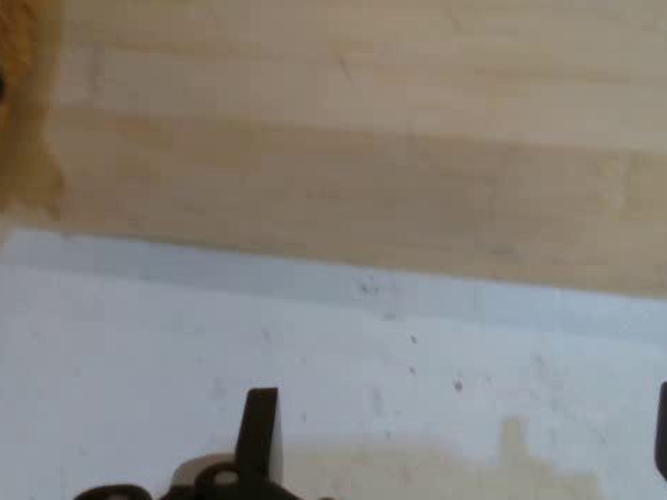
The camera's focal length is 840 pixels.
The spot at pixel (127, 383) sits 329 millimetres from the camera.
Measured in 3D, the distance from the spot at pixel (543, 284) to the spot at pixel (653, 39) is 97 millimetres.
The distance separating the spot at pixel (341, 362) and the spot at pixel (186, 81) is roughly 127 millimetres.
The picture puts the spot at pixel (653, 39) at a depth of 314 millimetres.
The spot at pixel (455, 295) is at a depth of 316 millimetres.
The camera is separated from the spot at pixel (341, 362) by 319 millimetres.
